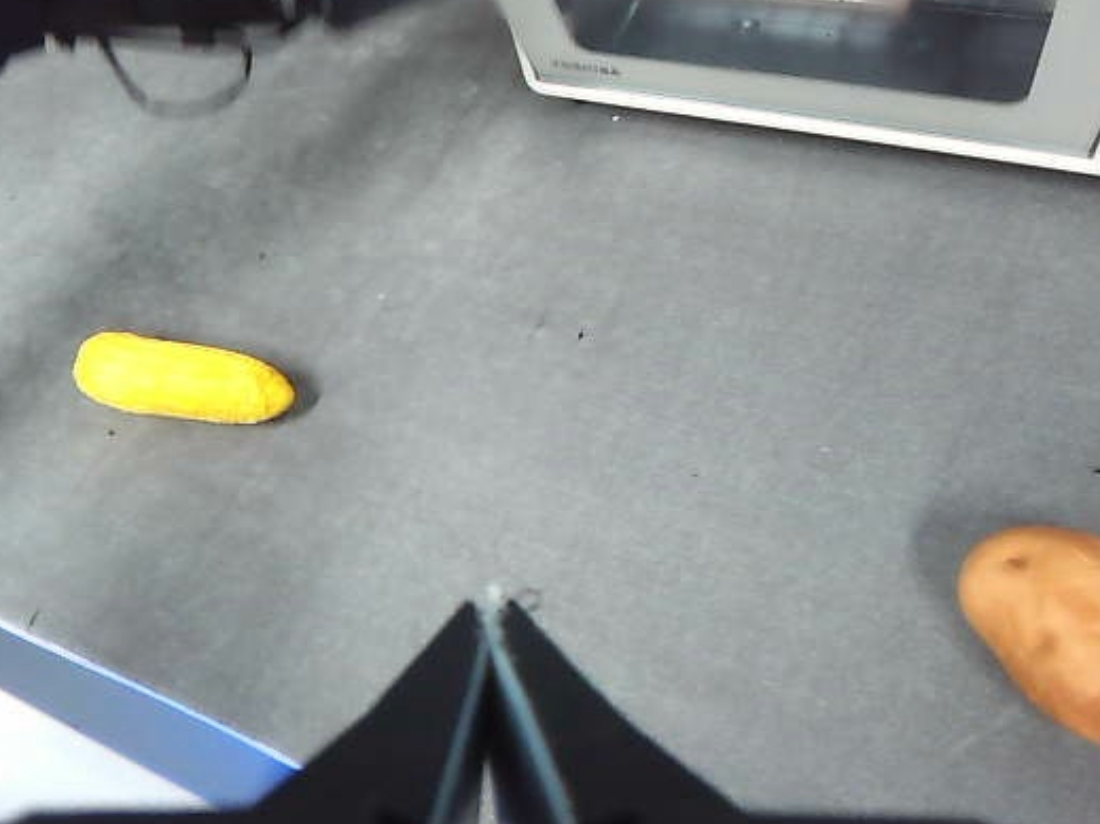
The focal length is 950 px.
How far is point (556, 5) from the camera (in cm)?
50.3
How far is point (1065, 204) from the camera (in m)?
0.481
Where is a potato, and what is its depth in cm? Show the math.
Location: (1073, 634)
Edge pixels: (1055, 528), (1055, 721)
Size in the image = 721 - 528 = 193 px
Physical size ~ 7.2 cm
Depth = focal length * physical size / size in the image = 950 * 7.2 / 193 = 35.4 cm
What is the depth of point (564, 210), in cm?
55.4
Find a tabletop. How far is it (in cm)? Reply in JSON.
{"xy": [649, 361], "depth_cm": 49.7}
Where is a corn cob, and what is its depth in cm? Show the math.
Location: (185, 378)
Edge pixels: (72, 364), (296, 399)
Size in the image = sqrt((296 - 72)**2 + (399 - 364)**2) = 227 px
Physical size ~ 13.3 cm
Depth = focal length * physical size / size in the image = 950 * 13.3 / 227 = 55.7 cm
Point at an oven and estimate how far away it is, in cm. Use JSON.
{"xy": [838, 28], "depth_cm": 44.9}
